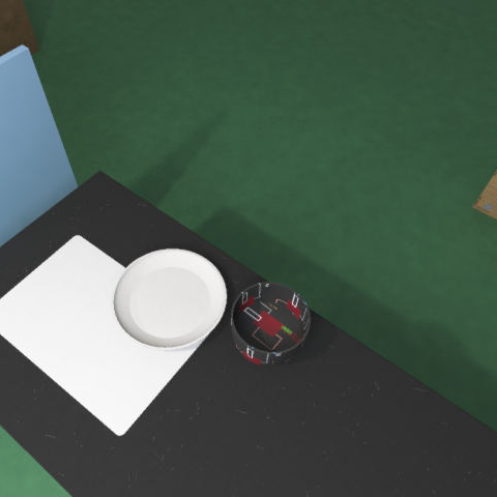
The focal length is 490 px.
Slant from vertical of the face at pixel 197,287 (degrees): 90
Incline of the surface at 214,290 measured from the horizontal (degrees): 28
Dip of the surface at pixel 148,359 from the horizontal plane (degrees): 0
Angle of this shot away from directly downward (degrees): 35
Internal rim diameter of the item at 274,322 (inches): 5
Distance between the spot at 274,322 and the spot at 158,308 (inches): 9
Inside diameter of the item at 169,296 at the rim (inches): 8
